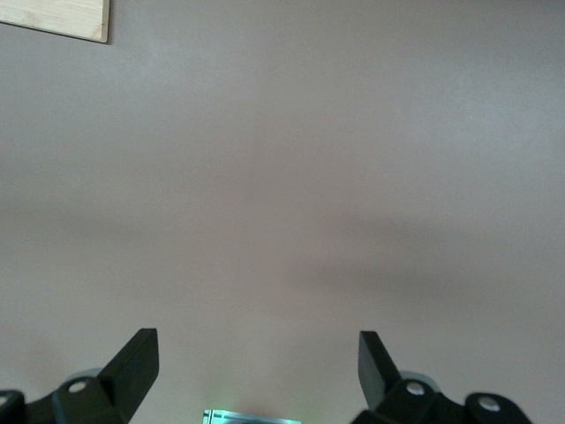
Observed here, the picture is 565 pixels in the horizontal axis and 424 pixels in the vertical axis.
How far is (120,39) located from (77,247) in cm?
34.2

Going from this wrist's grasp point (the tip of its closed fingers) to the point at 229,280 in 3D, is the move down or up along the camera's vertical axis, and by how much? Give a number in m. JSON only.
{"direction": "down", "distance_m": 0.056}

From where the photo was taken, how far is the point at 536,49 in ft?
1.644

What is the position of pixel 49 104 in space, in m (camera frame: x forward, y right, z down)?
(0.517, -0.359, -0.166)

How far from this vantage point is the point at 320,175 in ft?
1.792

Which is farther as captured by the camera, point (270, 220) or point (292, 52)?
point (270, 220)

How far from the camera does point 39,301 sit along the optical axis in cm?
60.0

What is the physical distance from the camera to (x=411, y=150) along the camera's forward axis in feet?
1.762

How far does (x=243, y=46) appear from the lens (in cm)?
49.9

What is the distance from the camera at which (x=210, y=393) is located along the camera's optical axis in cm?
64.9

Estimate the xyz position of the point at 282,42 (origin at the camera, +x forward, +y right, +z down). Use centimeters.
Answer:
(49.8, -0.4, -25.0)

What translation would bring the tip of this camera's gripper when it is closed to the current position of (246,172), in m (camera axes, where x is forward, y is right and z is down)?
(0.381, -0.050, -0.124)

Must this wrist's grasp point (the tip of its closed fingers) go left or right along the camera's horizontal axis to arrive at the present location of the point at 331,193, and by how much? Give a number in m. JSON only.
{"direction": "right", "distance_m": 0.086}

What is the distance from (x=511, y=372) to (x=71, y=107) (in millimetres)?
891

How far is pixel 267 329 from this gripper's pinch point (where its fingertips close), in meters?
0.475

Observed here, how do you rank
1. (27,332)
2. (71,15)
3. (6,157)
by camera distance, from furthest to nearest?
(27,332)
(6,157)
(71,15)

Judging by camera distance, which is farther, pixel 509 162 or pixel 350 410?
pixel 350 410

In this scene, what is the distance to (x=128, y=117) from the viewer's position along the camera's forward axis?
52.3 centimetres

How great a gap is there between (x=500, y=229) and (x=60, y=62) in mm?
743

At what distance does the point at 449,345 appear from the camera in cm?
62.3

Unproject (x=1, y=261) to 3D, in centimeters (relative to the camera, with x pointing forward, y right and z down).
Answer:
(58.1, -48.6, 8.3)

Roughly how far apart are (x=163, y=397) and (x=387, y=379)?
0.671 m

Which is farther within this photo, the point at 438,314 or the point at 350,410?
the point at 350,410

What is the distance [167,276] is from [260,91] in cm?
34.6

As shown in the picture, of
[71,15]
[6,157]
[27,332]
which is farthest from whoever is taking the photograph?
[27,332]

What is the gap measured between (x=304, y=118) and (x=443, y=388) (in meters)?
0.564

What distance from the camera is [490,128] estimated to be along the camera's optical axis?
52.9 cm
